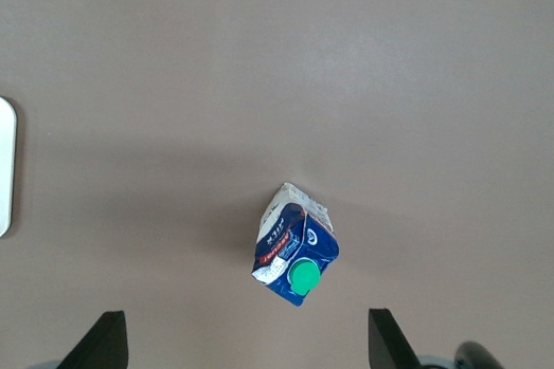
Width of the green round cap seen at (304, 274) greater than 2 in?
no
